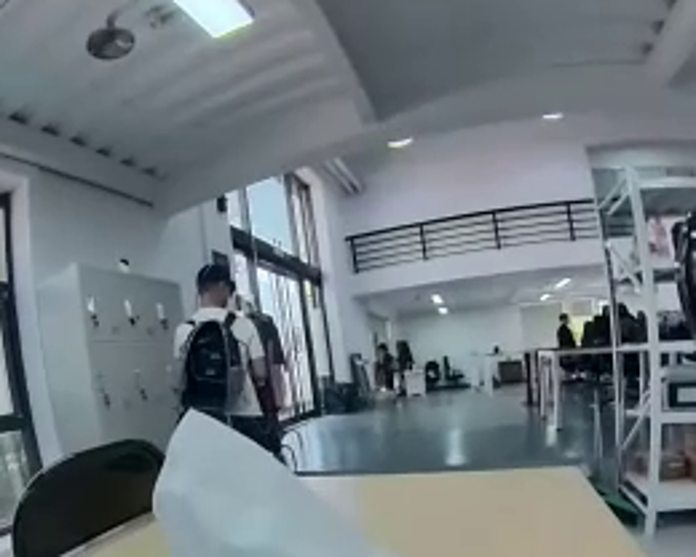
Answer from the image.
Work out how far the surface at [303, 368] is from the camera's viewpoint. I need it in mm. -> 4804 millimetres.
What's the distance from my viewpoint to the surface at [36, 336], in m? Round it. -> 2.02 metres.
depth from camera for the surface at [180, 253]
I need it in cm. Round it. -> 342 centimetres.
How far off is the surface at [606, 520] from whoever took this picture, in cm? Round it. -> 52 centimetres.
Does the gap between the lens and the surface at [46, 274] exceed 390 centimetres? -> No.
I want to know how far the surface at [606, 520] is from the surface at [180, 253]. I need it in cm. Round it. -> 349 centimetres.
